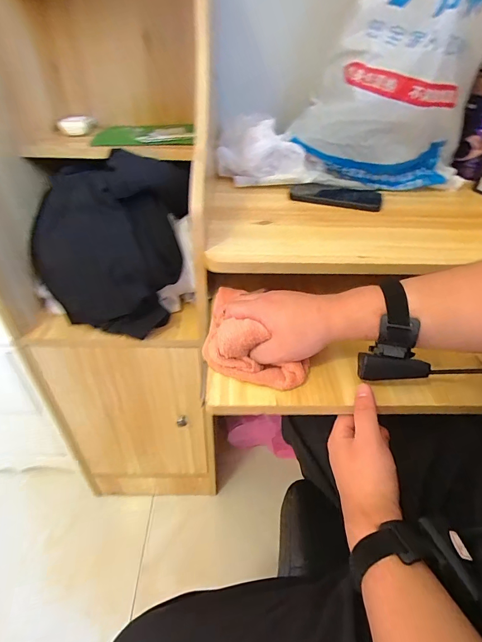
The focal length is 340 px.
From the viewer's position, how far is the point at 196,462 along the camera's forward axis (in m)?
0.821

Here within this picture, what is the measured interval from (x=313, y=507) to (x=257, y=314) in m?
0.299

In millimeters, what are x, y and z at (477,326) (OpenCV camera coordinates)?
(219, 5, 312)

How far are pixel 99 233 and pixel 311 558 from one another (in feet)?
1.709

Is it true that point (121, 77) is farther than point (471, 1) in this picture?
Yes

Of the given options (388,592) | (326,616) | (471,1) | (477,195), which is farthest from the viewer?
(477,195)

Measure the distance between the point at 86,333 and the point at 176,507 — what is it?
59.6 centimetres

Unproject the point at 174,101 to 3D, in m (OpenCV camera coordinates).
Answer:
(-0.187, -0.617, 0.950)

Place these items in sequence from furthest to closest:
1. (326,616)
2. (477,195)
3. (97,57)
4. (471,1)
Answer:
(97,57)
(477,195)
(471,1)
(326,616)

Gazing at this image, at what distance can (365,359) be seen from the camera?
372mm

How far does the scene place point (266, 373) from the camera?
1.287ft

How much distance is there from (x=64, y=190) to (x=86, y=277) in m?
0.156

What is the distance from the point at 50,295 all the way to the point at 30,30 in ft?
1.717

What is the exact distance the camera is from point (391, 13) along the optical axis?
516 millimetres

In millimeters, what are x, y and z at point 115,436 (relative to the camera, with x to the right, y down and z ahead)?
(-284, 261, 762)

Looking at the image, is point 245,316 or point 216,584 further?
point 216,584

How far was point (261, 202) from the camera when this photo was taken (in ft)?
2.079

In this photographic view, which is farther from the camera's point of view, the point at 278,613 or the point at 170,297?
the point at 170,297

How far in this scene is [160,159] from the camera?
57.6cm

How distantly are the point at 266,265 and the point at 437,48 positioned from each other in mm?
416

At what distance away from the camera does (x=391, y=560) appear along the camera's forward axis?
0.263 metres

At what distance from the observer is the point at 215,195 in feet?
2.133

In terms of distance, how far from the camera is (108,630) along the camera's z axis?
71.5 centimetres
